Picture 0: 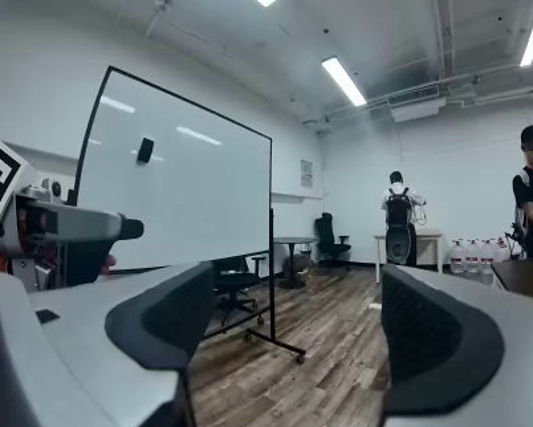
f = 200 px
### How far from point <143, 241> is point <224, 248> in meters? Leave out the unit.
0.49

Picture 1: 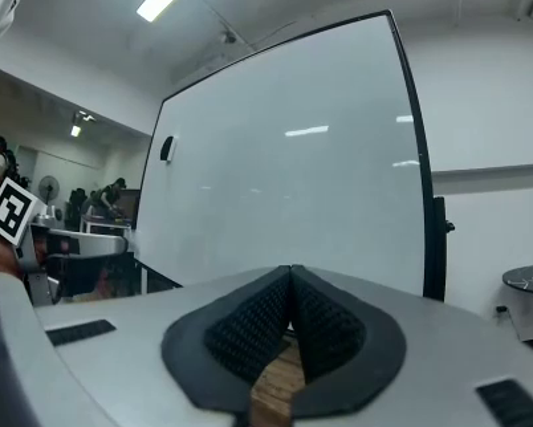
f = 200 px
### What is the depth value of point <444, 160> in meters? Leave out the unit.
1.16

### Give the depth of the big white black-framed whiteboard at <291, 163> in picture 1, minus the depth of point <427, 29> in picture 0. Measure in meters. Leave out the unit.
-0.95

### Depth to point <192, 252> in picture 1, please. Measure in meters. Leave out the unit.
0.78

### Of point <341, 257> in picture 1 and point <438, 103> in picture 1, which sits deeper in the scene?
point <438, 103> in picture 1

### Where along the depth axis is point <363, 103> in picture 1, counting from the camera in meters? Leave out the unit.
0.42

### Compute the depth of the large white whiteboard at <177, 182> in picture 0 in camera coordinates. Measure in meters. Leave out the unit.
1.03

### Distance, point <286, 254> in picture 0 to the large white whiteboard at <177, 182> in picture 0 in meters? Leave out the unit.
3.18

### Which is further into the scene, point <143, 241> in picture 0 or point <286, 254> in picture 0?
point <286, 254> in picture 0

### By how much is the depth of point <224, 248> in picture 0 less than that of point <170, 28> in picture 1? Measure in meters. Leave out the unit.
0.58

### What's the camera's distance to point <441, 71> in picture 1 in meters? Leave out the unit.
1.08

